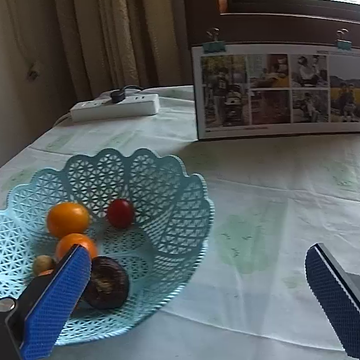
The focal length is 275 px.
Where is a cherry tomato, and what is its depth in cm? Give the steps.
Position in the image: (121, 213)
Edge pixels: (117, 228), (123, 198)
Span in pixels = sqrt((123 - 117)**2 + (228 - 198)**2) = 31 px
Actual span ~ 3.1 cm
Depth = focal length * actual span / span in pixels = 275 * 3.1 / 31 = 27.5 cm
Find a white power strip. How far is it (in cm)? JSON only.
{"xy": [116, 106], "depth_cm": 51.1}
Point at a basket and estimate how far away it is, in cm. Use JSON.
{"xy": [162, 217], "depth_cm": 26.1}
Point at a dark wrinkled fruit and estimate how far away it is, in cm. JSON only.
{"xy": [108, 282], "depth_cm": 18.9}
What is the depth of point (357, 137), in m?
0.385
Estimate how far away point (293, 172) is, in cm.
32.6
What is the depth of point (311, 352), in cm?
15.0
